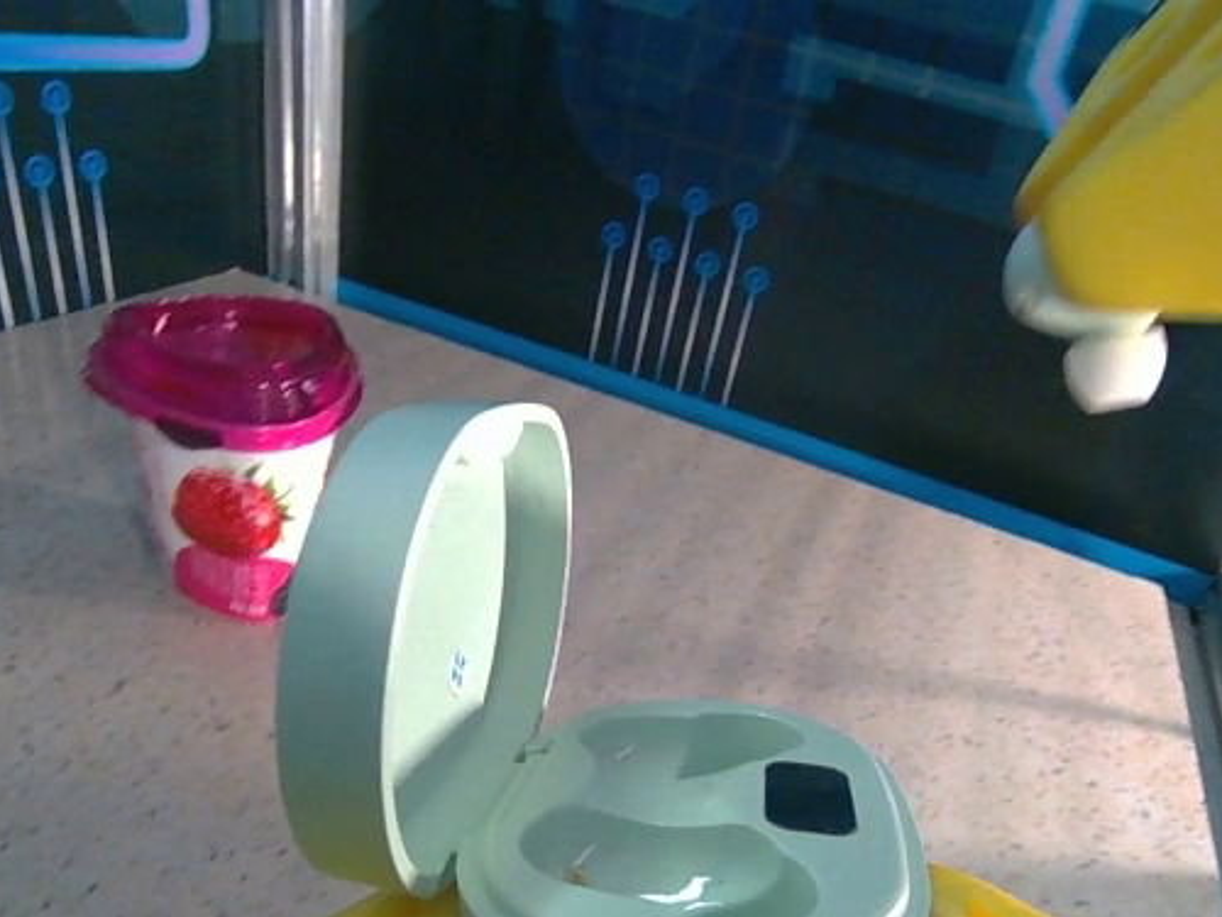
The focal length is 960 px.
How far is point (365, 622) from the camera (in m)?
0.061
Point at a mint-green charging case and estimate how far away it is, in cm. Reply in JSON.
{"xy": [692, 881], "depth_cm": 7.9}
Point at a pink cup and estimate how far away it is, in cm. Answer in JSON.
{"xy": [235, 390], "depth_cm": 33.0}
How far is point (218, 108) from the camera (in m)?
0.658
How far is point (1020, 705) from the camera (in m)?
0.460
